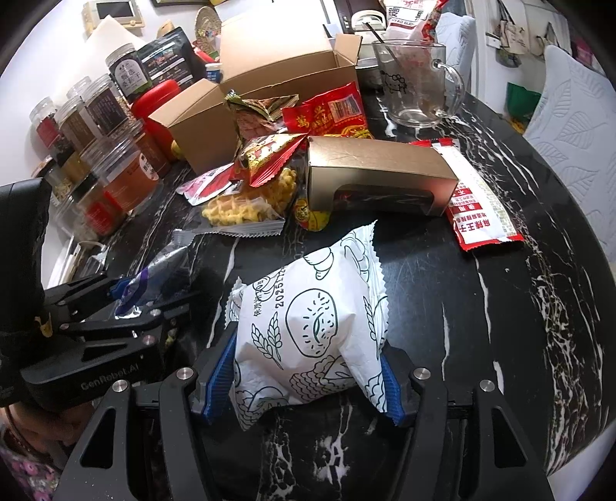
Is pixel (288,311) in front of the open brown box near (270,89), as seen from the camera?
Yes
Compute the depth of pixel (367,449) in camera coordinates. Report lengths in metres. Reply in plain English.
Its depth is about 0.089 m.
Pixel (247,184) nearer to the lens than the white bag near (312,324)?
No
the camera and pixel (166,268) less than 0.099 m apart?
No
